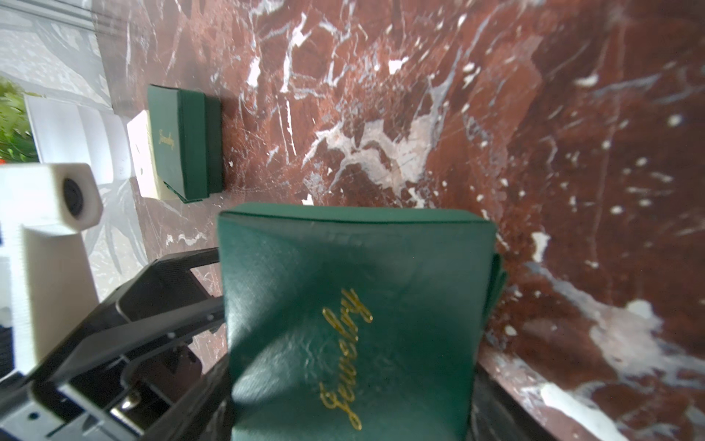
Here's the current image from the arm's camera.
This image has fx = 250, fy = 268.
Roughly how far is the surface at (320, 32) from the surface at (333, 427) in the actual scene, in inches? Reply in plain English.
Straight-line distance, the surface at (320, 32) to the surface at (333, 427): 6.6 inches.
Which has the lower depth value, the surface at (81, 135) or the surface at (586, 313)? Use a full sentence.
In the comparison between the surface at (81, 135) and the surface at (586, 313), the closer to the camera is the surface at (586, 313).
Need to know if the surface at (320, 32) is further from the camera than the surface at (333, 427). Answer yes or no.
yes
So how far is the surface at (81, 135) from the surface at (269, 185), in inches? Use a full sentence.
Measured point to point, the surface at (81, 135) and the surface at (269, 185) are 14.9 inches apart.
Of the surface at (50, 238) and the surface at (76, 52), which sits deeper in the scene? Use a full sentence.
From the camera's viewpoint, the farther of the surface at (50, 238) and the surface at (76, 52) is the surface at (76, 52).
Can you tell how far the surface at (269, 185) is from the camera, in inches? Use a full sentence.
The range from the camera to the surface at (269, 185) is 7.6 inches.
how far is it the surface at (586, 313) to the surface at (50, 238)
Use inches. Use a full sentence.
The surface at (586, 313) and the surface at (50, 238) are 8.8 inches apart.
